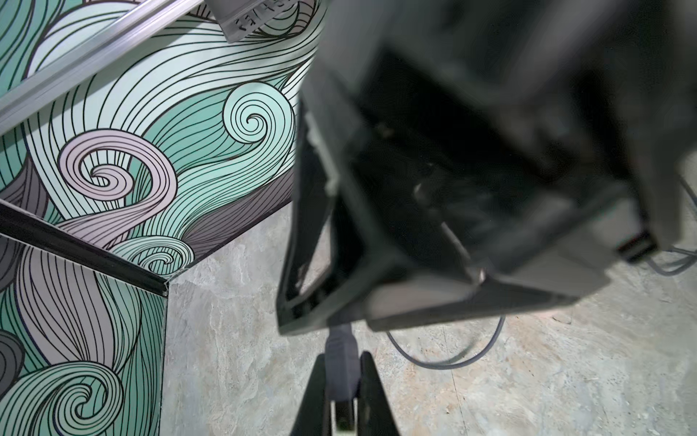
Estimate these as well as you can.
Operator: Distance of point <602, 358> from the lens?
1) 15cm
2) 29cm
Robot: 2
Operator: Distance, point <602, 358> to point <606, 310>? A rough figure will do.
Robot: 6cm.
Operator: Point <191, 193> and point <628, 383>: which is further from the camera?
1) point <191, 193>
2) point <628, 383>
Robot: 1
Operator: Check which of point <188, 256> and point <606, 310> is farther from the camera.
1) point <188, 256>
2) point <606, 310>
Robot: 1
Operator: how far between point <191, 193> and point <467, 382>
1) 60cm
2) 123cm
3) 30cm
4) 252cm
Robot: 1
